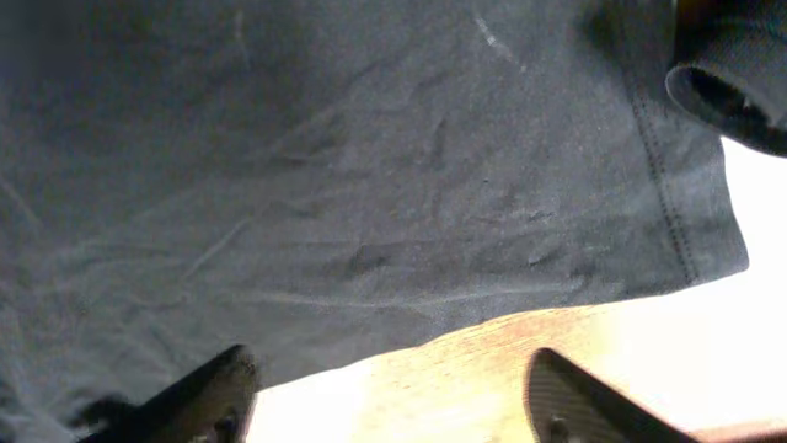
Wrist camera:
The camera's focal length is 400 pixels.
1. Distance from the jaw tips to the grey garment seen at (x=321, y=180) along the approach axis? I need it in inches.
4.7
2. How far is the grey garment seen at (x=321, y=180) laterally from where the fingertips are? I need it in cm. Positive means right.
-3.5
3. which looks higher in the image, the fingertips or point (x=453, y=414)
the fingertips
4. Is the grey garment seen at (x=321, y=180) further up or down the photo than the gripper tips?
up
